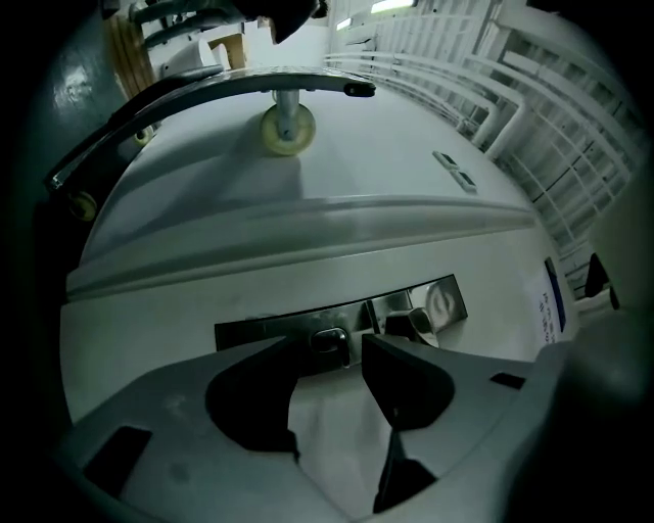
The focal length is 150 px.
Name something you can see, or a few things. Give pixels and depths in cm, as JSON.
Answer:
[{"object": "lock plate", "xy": [261, 331], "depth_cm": 14.3}, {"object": "small dark key", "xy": [331, 344], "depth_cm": 14.5}, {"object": "metal lever handle", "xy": [412, 320], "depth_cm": 11.6}]

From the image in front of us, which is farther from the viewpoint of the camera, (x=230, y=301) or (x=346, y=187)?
(x=346, y=187)

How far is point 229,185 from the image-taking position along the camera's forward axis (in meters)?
0.280

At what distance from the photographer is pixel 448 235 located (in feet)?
0.799

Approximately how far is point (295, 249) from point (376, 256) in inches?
4.33

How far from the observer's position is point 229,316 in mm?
155

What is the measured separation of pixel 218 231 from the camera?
210 millimetres

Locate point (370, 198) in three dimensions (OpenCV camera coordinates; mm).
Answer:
(72, -110, 258)

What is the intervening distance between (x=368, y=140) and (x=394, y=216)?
0.350m

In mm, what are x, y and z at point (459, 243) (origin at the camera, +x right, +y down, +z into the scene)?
(238, -31, 234)

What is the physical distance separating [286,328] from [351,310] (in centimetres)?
7.0

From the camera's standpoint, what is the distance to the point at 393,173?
1.135 feet

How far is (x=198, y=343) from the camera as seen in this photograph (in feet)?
0.463

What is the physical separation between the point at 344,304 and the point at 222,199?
0.305 metres

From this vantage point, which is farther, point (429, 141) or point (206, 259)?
point (429, 141)

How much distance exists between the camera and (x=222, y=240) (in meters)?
0.204

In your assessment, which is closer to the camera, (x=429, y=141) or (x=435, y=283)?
(x=435, y=283)

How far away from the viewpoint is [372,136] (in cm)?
43.4
